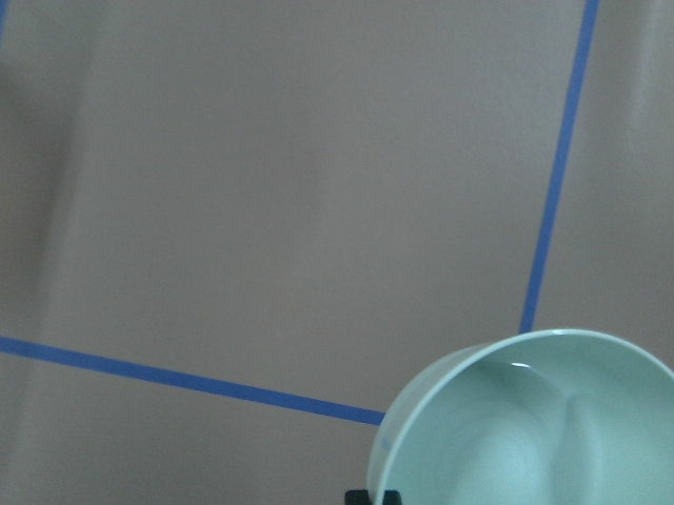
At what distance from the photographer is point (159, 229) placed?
1.091ft

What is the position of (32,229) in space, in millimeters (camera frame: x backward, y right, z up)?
(-322, -201, 17)

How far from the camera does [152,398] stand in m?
0.334

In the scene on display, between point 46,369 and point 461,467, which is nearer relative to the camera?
point 461,467

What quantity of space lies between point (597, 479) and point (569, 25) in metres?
0.323

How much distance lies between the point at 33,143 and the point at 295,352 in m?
0.224

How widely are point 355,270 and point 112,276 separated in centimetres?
16.6

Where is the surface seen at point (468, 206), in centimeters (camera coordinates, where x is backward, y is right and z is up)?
(-36.2, 9.6, 3.6)

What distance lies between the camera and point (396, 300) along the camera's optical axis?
1.170ft

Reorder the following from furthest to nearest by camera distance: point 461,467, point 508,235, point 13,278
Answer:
1. point 508,235
2. point 13,278
3. point 461,467

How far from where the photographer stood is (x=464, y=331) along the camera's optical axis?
14.35 inches

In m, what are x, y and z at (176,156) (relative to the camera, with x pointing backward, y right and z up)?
(-0.333, -0.110, 0.067)

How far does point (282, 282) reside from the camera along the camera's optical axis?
13.58 inches

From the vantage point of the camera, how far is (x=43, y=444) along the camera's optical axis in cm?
32.6

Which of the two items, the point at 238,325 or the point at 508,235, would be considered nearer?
the point at 238,325

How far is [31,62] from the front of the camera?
12.57 inches

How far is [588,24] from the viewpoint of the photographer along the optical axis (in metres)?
0.373

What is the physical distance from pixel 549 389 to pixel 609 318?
20.5cm

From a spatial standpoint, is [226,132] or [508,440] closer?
[508,440]

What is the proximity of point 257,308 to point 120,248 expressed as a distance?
0.100 m

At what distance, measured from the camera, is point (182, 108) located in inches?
13.11

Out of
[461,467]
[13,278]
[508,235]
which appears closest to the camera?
[461,467]

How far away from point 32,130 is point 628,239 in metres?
0.437
